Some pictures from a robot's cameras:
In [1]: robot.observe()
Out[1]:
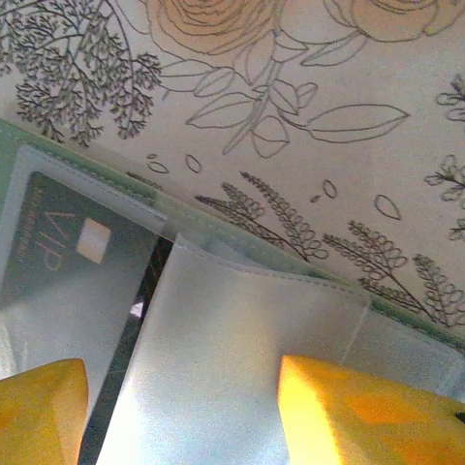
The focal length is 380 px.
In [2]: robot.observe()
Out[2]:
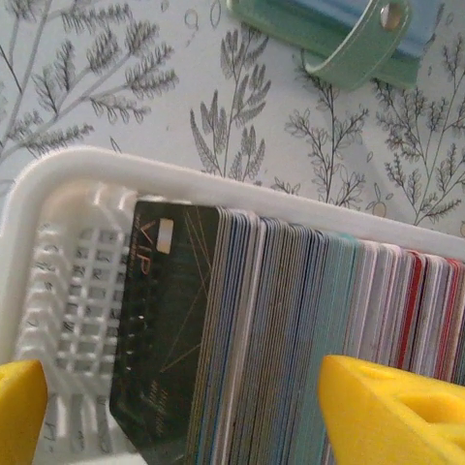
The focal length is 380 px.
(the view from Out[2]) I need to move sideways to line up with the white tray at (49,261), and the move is 48 mm to the left.
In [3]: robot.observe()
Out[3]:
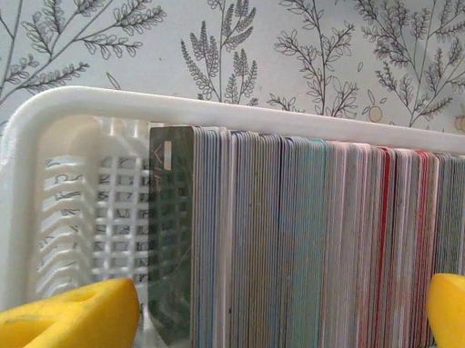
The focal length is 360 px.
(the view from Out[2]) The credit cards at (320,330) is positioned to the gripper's right.
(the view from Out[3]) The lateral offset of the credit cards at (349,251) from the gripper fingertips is 26 mm to the right.
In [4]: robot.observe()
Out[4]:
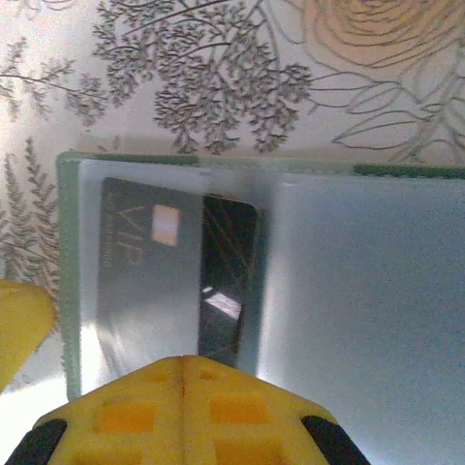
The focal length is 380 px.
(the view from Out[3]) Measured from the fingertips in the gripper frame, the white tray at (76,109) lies 66 mm to the left, 38 mm up and 40 mm forward.
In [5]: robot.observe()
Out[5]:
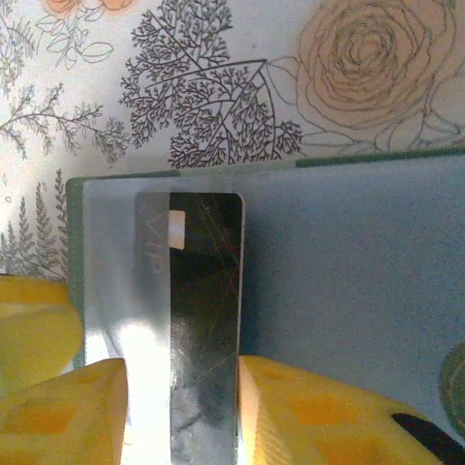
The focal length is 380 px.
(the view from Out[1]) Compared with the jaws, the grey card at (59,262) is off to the left.
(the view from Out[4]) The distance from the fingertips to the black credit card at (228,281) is 27 mm.
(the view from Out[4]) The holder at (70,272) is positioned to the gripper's left.
